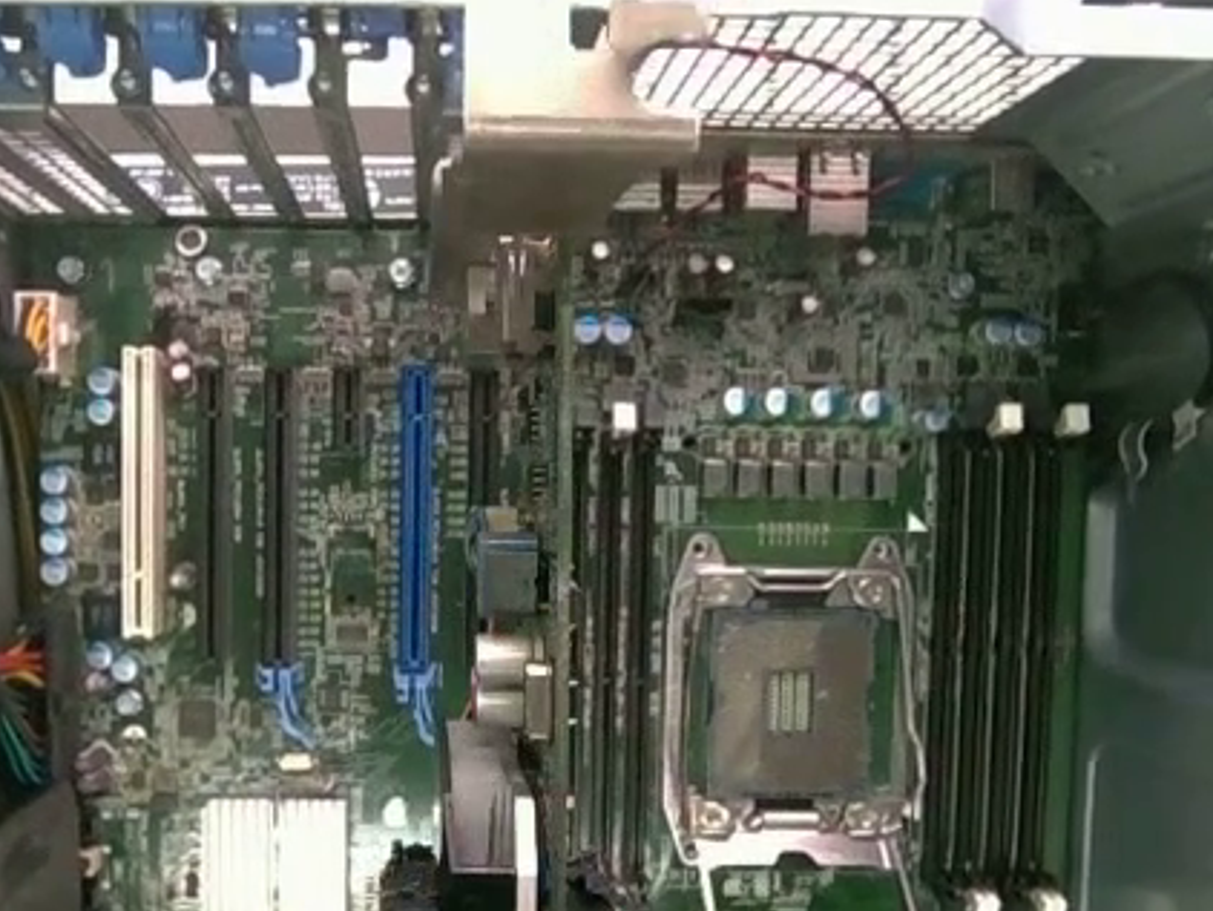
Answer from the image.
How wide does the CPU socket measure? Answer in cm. 7.7 cm
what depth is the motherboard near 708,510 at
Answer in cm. 34.6 cm
